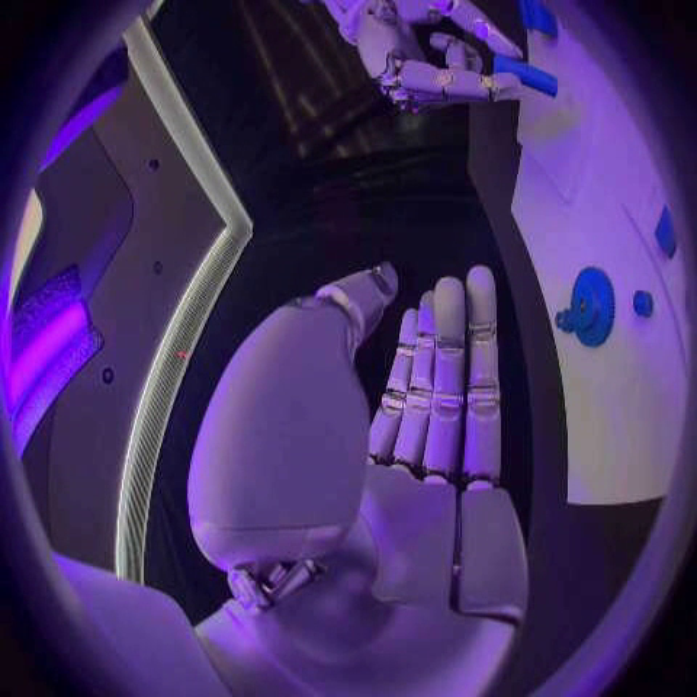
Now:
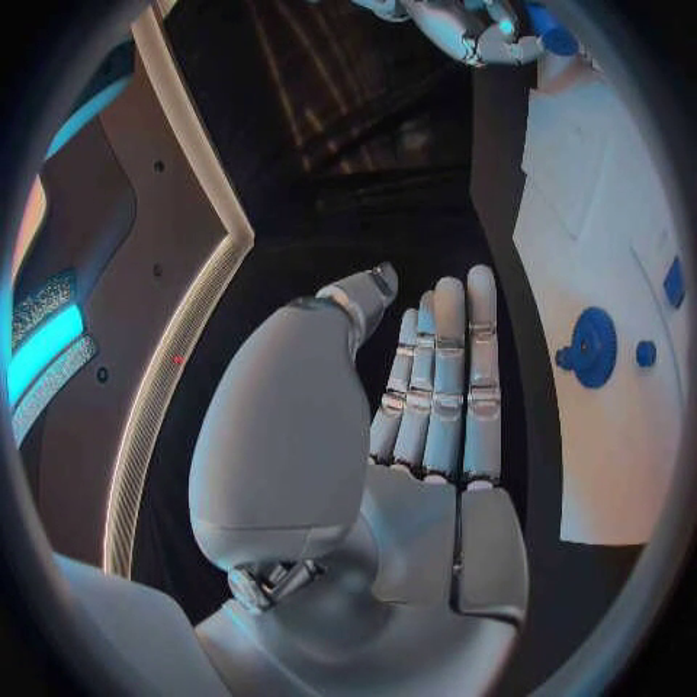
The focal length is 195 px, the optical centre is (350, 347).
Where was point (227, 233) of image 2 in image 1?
[225, 225]
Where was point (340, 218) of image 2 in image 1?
[338, 202]
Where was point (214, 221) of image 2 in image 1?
[212, 214]
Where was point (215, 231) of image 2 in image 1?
[213, 224]
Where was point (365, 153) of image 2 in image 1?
[360, 136]
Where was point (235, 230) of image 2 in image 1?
[234, 221]
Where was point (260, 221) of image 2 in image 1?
[258, 211]
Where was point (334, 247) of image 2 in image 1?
[334, 231]
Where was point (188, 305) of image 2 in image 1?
[189, 300]
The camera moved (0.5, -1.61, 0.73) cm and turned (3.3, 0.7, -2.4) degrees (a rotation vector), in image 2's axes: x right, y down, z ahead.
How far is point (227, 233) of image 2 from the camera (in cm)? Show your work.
Match in image 1: (225, 225)
Lens distortion: too large to triangulate
Estimated depth ≈ 123.9 cm
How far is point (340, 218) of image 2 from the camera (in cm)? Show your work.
Match in image 1: (338, 202)
Lens distortion: too large to triangulate
Estimated depth ≈ 109.9 cm
